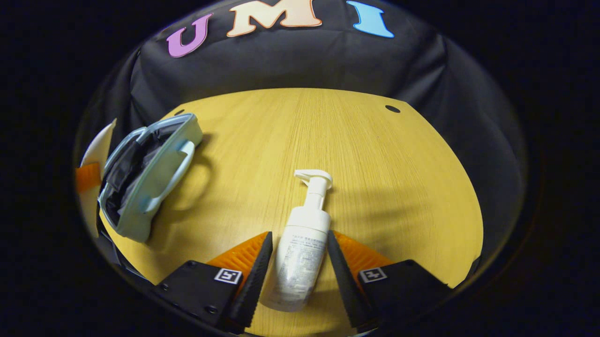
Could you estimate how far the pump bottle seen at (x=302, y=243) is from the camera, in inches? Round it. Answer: approx. 5 inches
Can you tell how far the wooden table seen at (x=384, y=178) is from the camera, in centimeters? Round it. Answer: approx. 23 centimeters
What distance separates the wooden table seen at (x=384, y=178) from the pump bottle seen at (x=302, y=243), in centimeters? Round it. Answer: approx. 18 centimeters
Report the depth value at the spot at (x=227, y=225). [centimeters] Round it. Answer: approx. 18 centimeters
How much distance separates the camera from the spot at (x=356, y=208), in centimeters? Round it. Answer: approx. 19 centimeters
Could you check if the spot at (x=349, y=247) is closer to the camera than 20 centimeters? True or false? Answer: true
